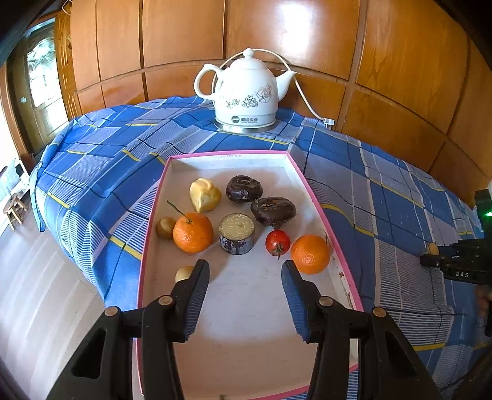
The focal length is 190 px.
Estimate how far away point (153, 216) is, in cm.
19.0
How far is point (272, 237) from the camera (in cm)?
18.4
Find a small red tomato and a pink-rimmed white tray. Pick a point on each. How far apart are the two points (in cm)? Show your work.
Small red tomato: at (277, 241), depth ≈ 18.0 cm
Pink-rimmed white tray: at (319, 212), depth ≈ 20.3 cm
Difference in the image plane ≈ 6.0 cm
Depth difference = 20.3 - 18.0 = 2.3 cm
Total distance = √(difference in the image plane² + depth difference²) = √(6.0² + 2.3²) = 6.4 cm
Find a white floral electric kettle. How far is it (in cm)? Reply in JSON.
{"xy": [246, 95], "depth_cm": 33.0}
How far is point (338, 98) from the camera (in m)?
0.42
